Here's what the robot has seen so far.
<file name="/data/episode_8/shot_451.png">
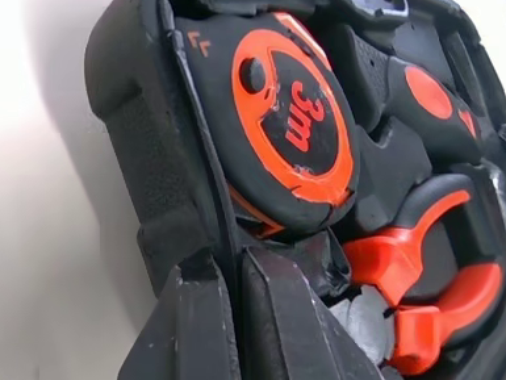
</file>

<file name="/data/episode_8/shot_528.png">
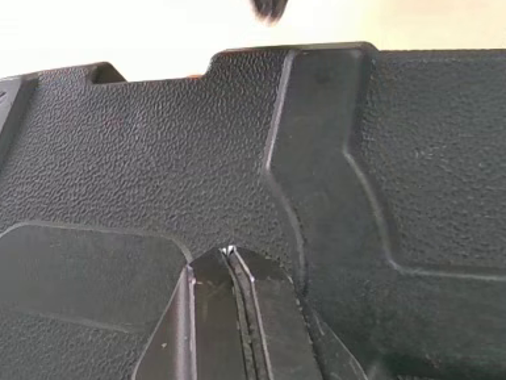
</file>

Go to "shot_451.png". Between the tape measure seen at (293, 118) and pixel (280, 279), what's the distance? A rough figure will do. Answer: 2 in.
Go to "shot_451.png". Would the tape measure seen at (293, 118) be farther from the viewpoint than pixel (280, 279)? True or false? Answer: True.
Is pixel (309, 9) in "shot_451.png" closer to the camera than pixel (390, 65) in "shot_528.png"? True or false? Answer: False.
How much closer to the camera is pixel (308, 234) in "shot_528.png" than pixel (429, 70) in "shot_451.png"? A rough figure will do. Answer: 4 in.
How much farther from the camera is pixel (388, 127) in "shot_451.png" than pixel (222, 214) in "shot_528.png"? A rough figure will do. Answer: 2 in.
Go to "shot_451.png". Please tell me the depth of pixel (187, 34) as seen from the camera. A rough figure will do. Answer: 4 in.
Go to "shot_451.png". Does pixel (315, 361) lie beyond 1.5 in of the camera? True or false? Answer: True.
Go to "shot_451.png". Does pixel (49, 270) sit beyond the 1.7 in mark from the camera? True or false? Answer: True.
